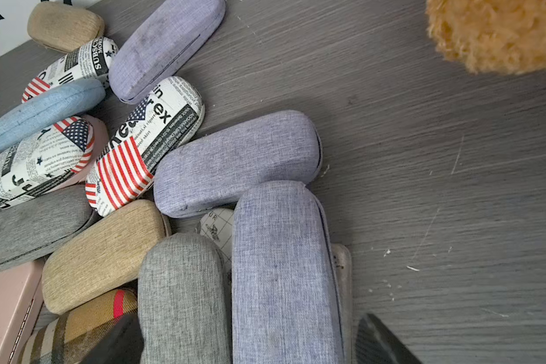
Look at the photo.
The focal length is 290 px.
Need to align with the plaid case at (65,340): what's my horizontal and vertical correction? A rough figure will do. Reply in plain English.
172 millimetres to the left and 169 millimetres down, roughly.

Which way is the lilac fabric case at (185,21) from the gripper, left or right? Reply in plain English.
Left for the lilac fabric case at (185,21).

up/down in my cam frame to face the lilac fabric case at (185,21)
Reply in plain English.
Camera frame says up.

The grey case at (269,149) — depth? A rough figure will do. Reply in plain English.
Depth: 229 millimetres.

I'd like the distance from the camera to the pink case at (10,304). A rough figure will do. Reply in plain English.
About 322 millimetres.

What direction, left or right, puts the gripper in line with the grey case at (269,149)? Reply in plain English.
right

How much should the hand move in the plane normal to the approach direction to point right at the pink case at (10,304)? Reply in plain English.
The alignment correction needed for the pink case at (10,304) in gripper coordinates is 268 millimetres to the left and 188 millimetres down.

